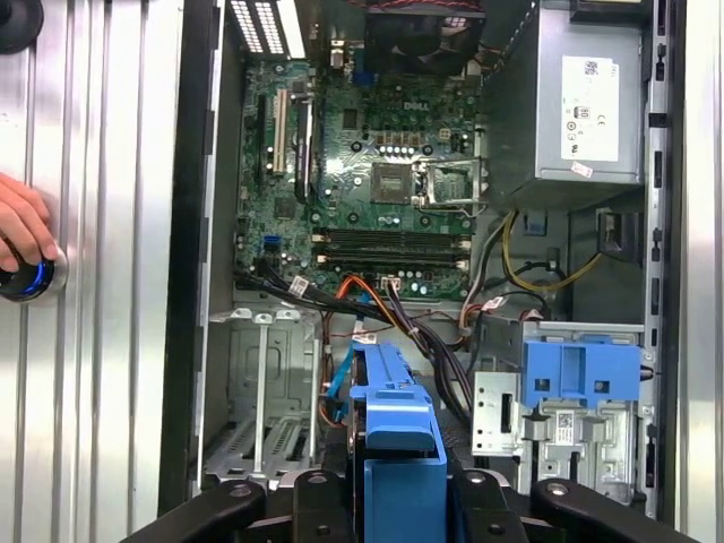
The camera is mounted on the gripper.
**how far away is the point at (422, 324) from the camera in this shot**
approximately 41.7 centimetres

**From this vantage point, how far off is the point at (179, 268)?**
approximately 30.6 centimetres

**camera to the point at (480, 317) distance pls**
approximately 40.0 centimetres

**How far is the point at (697, 275) from me, looking through this camera?**
approximately 49.2 centimetres

